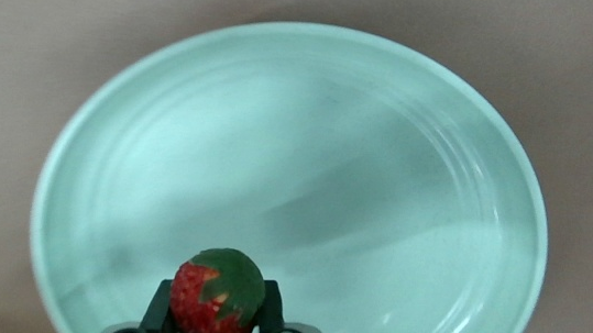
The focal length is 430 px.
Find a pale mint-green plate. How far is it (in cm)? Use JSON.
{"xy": [384, 162], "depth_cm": 16.9}
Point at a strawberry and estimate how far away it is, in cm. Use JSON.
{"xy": [218, 300], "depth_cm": 12.9}
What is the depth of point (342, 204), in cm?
17.8
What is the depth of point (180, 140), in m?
0.172
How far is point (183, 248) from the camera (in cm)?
18.9
